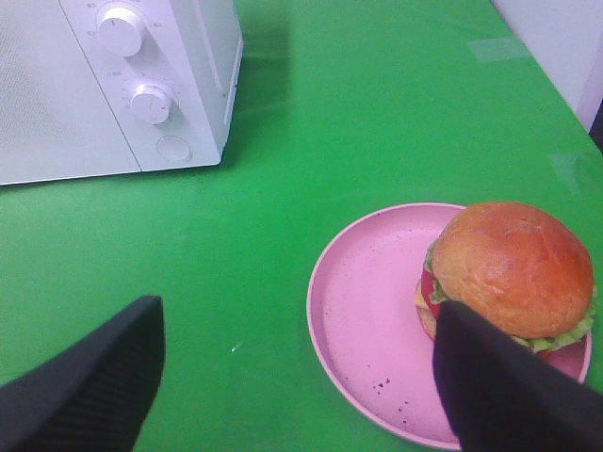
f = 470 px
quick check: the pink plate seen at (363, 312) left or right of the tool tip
right
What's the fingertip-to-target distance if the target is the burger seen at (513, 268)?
0.22 metres
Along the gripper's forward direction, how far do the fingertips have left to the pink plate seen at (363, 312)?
0.24 metres
